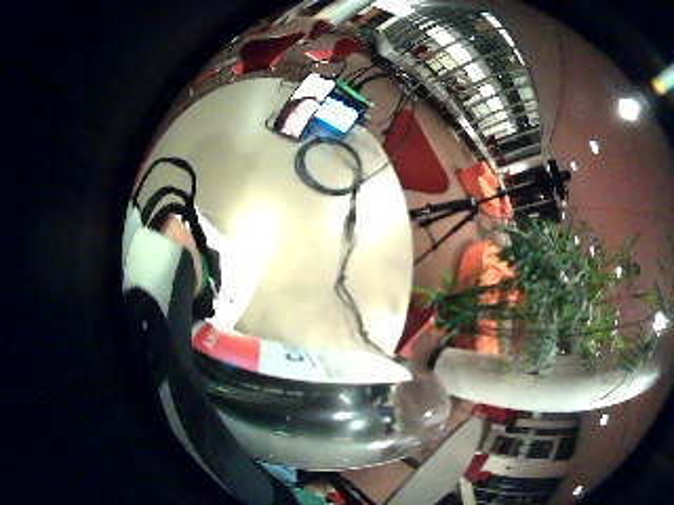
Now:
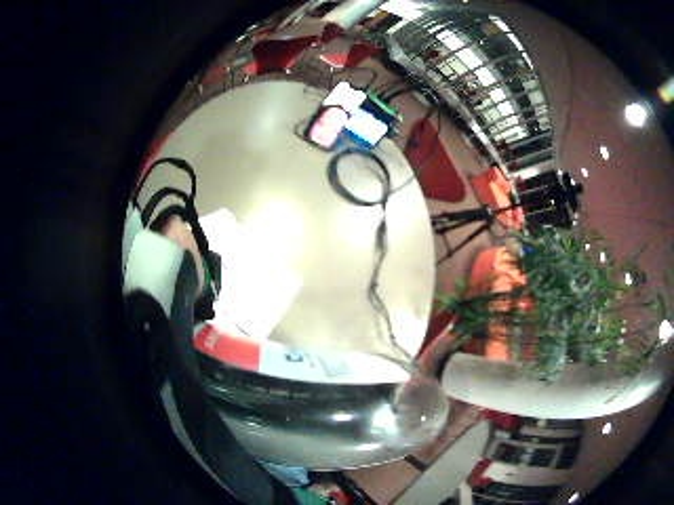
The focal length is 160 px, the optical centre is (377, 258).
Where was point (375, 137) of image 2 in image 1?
[346, 125]
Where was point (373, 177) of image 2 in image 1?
[344, 166]
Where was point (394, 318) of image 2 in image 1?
[366, 313]
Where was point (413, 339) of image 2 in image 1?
[389, 335]
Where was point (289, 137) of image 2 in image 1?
[260, 131]
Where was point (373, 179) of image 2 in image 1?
[344, 168]
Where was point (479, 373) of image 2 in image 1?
[470, 368]
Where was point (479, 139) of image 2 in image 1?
[467, 134]
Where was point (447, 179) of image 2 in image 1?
[429, 171]
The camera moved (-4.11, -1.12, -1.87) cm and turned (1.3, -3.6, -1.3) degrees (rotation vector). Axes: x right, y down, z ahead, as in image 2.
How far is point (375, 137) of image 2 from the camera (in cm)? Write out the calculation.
Match in image 1: (346, 125)
Lens distortion: too large to triangulate
Estimated depth ≈ 34.6 cm
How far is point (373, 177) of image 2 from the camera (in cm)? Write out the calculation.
Match in image 1: (344, 166)
Lens distortion: too large to triangulate
Estimated depth ≈ 37.2 cm
